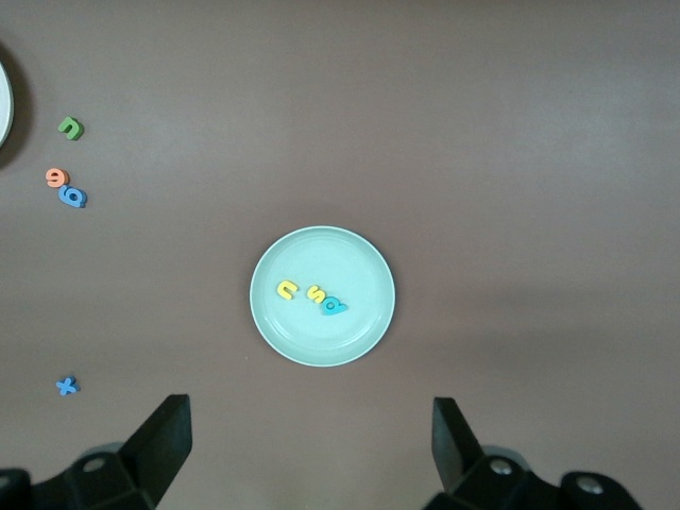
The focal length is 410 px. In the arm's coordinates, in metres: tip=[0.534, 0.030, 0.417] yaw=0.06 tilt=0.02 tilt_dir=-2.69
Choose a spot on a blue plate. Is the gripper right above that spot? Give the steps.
Blue plate: pixel (334, 259)
Spot straight below the gripper: (336, 263)
Error right in the image ≈ -0.003 m
Error up in the image ≈ 0.005 m
Image right, in the arm's axes = (cos(yaw), sin(yaw)) = (cos(0.06), sin(0.06)) = (0.998, 0.060)
Image up, in the arm's axes = (-sin(yaw), cos(yaw)) = (-0.060, 0.998)
Move = error right × image right + error up × image up = -0.003 × (0.998, 0.060) + 0.005 × (-0.060, 0.998) = (-0.003, 0.005) m
Target = tip + move = (0.534, 0.030) + (-0.003, 0.005) = (0.531, 0.035) m
Distance to move = √((-0.003)² + 0.005²) = 0.006 m
Lined up (within 0.02 m)? 0.006 < 0.02, so yes
